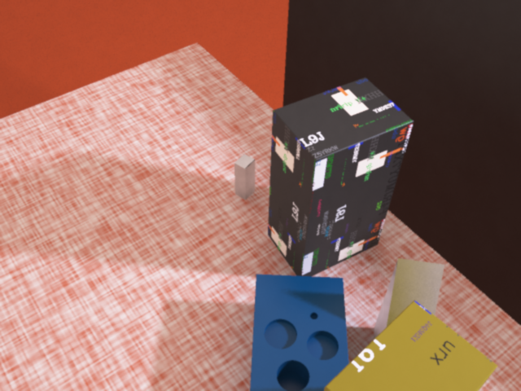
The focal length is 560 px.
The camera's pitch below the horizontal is 49°.
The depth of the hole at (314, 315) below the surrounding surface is 7 millimetres.
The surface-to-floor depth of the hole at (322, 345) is 12 millimetres.
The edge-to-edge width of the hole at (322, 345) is 35 millimetres.
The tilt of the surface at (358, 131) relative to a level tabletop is 0°.
